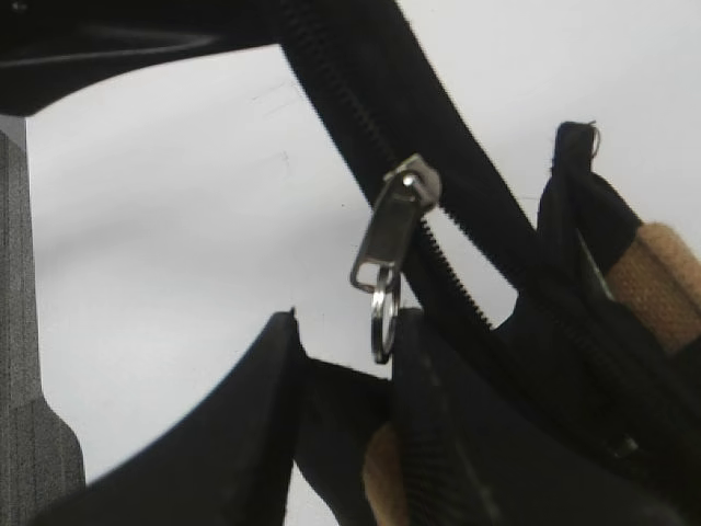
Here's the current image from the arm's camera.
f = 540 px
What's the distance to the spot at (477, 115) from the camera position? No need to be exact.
39 cm
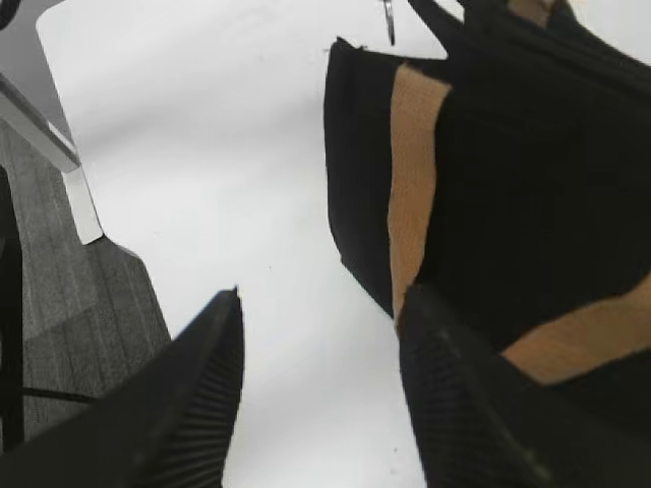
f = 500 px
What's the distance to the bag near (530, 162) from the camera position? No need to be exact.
22 cm
